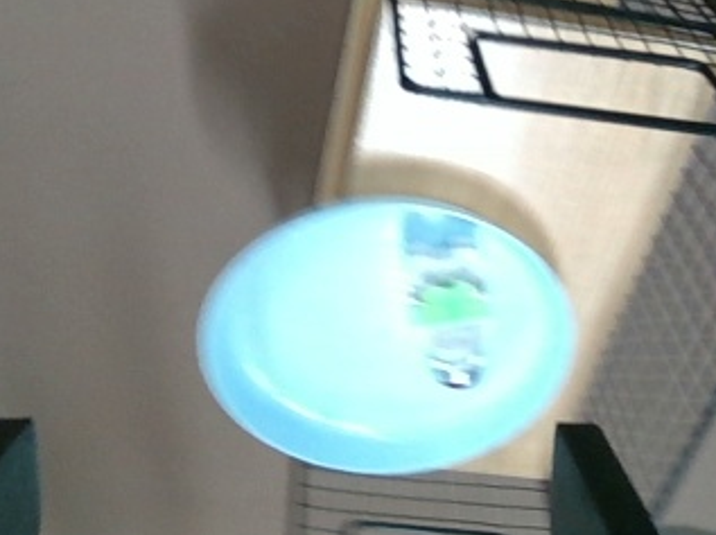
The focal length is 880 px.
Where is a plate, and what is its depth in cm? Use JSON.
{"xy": [385, 335], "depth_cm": 45.9}
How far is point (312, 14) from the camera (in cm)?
53.8
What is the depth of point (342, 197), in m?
0.46
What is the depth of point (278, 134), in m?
0.58
